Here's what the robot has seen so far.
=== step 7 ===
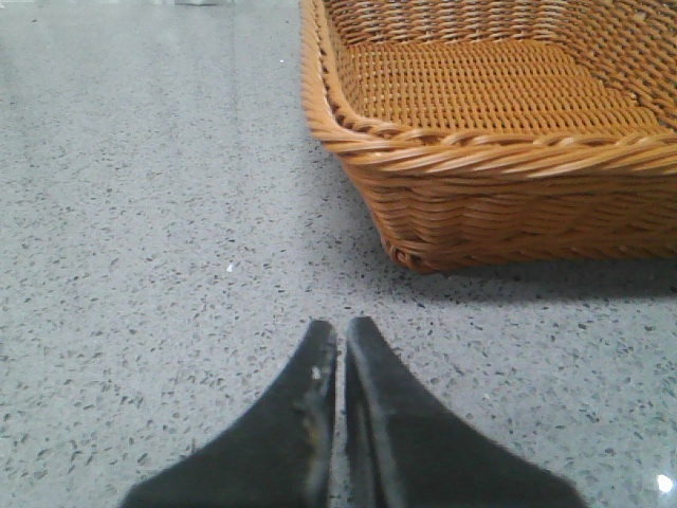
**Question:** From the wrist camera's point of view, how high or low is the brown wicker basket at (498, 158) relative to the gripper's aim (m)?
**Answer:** Up by 0.040 m

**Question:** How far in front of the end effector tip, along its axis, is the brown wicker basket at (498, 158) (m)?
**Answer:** 0.047 m

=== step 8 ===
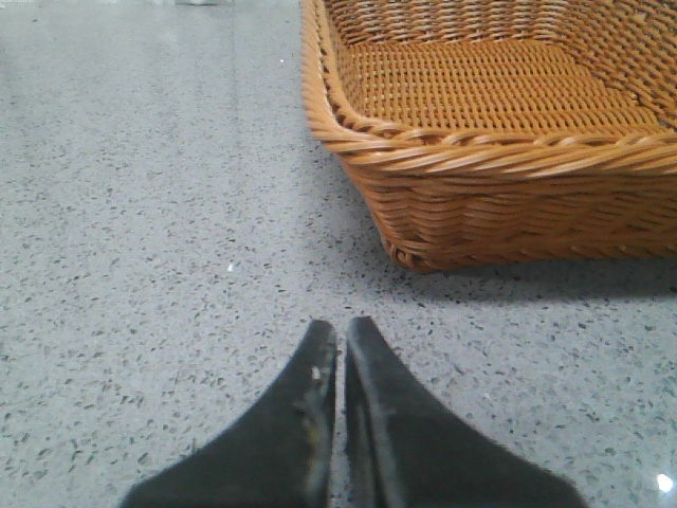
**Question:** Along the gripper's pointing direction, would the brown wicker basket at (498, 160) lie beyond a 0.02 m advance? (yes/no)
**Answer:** Yes

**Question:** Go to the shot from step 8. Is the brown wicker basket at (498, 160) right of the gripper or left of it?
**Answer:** Right

